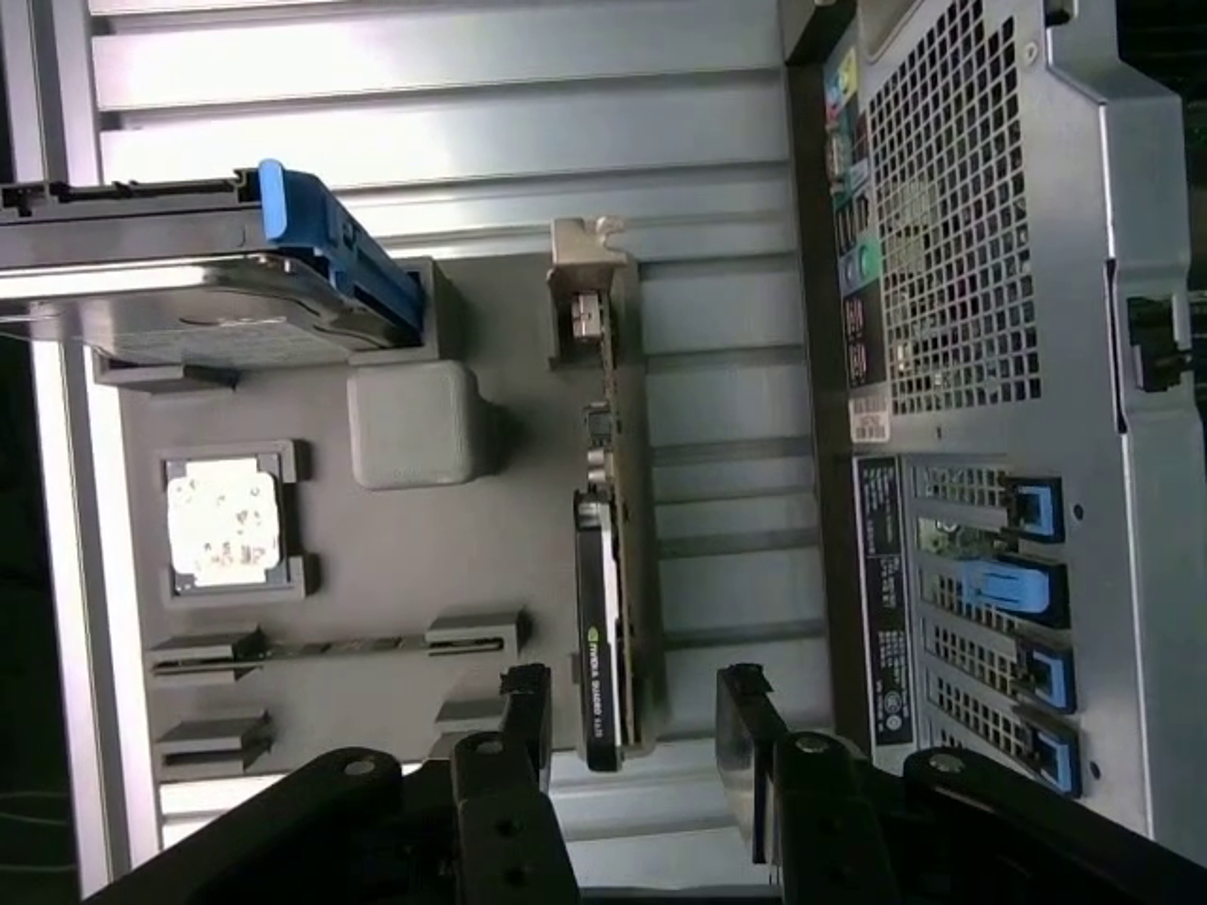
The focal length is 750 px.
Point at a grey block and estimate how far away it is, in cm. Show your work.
Location: (421, 423)
Opposite edges: (417, 365), (426, 485)
Apparent size = √((426 − 417)² + (485 − 365)²) = 120 px
Physical size ≈ 2.8 cm
Distance from the camera = focal length × physical size ÷ apparent size = 750 × 2.8 ÷ 120 = 17.5 cm
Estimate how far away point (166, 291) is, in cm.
16.7
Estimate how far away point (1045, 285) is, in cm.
17.1
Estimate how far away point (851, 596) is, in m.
0.30
